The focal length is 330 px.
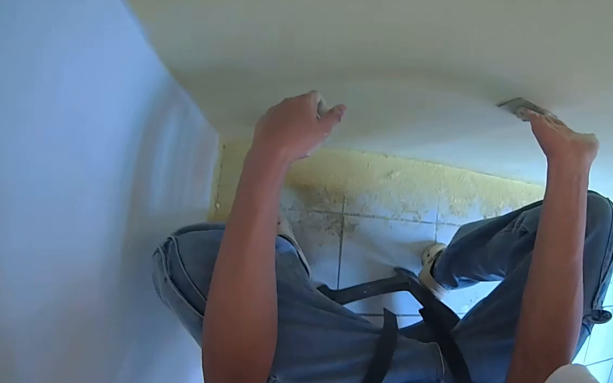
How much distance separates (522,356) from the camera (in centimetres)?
29.0

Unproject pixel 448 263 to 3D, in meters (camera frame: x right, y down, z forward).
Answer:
(0.336, 0.169, 0.729)

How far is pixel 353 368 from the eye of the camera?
36.7 cm

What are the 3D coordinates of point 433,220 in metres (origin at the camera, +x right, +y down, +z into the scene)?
(0.393, 0.084, 0.979)

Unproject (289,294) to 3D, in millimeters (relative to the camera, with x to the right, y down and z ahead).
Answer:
(-24, 130, 413)

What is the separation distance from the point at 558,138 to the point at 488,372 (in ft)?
1.095

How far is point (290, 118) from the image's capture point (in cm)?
37.8

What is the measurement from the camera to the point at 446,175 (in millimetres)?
989

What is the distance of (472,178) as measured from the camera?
99.0cm

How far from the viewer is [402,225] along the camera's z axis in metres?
0.974

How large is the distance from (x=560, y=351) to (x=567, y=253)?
11.8 cm

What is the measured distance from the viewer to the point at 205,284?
37.0cm

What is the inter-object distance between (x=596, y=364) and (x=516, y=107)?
1554 mm

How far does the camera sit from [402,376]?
14.57 inches

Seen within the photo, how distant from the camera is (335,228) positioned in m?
0.965
